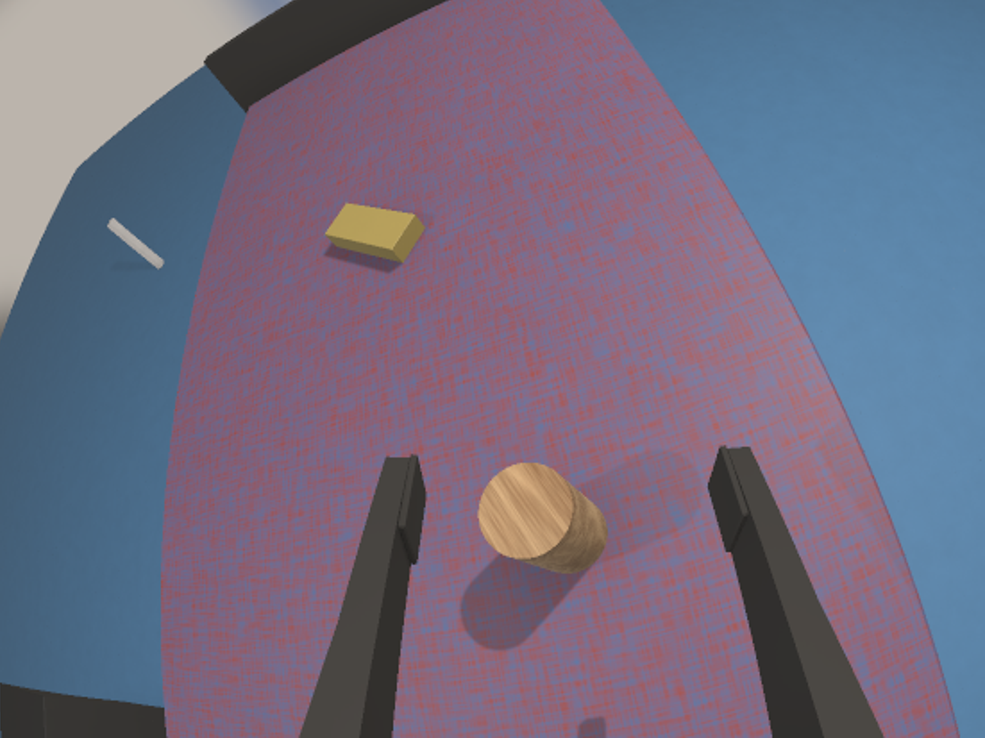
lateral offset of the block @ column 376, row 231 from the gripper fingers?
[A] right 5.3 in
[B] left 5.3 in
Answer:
B
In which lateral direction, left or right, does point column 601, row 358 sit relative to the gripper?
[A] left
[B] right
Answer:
B
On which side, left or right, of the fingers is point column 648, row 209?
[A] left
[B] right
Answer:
B
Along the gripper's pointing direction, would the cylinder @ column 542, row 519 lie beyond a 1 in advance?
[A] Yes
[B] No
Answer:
A
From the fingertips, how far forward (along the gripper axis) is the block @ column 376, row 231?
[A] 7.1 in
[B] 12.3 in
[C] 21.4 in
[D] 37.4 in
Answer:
B
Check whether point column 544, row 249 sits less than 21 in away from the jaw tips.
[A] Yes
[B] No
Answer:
A
